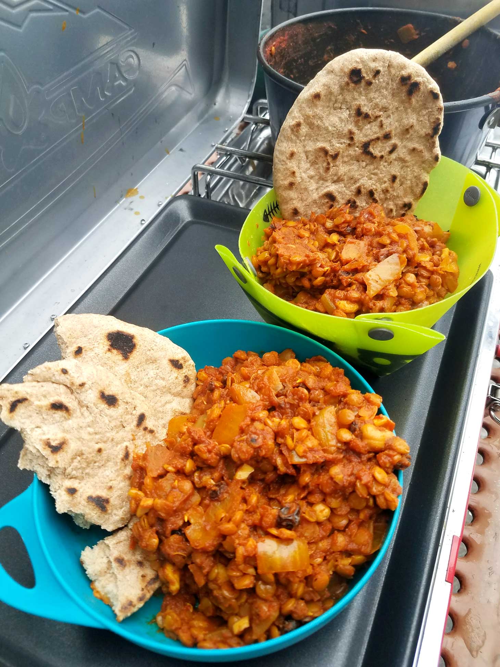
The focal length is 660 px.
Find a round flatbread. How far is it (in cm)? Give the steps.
Position in the image: (360, 137)
Edge pixels: (280, 207), (428, 74)
Span in the image = sqrt((428 - 280)^2 + (207 - 74)^2) = 199 px
Real span: about 13.2 cm
Depth = focal length * real span / span in the image = 660 * 13.2 / 199 = 43.8 cm
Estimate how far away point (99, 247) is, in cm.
58.7
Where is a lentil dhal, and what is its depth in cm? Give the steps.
Position in the image: (263, 497)
Edge pixels: (181, 640), (339, 369)
Span in the image = sqrt((339 - 181)^2 + (640 - 369)^2) = 314 px
Real span: about 15.4 cm
Depth = focal length * real span / span in the image = 660 * 15.4 / 314 = 32.4 cm
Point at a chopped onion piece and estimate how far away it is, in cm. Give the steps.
Position in the image: (281, 555)
Edge pixels: (257, 556), (309, 554)
Span in the image = sqrt((309 - 257)^2 + (556 - 554)^2) = 52 px
Real span: about 2.4 cm
Depth = focal length * real span / span in the image = 660 * 2.4 / 52 = 30.5 cm
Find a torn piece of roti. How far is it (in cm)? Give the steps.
Position in the image: (133, 359)
Edge pixels: (57, 318), (191, 393)
Span in the image = sqrt((191 - 57)^2 + (393 - 318)^2) = 154 px
Real span: about 8.7 cm
Depth = focal length * real span / span in the image = 660 * 8.7 / 154 = 37.3 cm
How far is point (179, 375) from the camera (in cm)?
38.2
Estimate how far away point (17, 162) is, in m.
0.496
